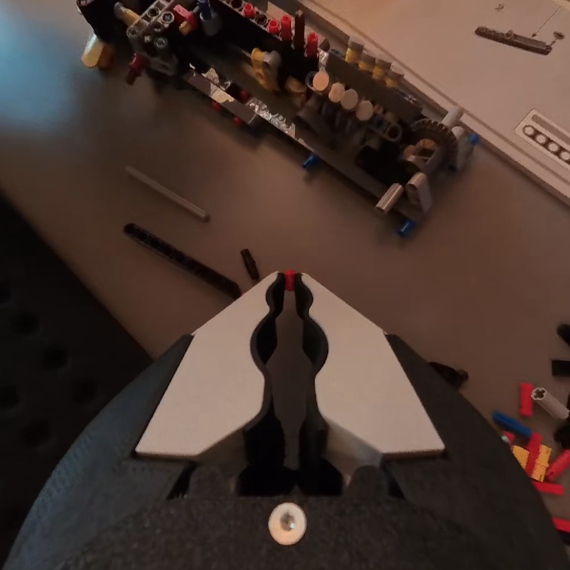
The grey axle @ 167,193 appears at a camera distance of 17.9cm.
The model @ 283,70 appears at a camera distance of 18.0cm.
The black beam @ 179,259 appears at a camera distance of 16.7cm.
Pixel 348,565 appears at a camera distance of 4.2cm.
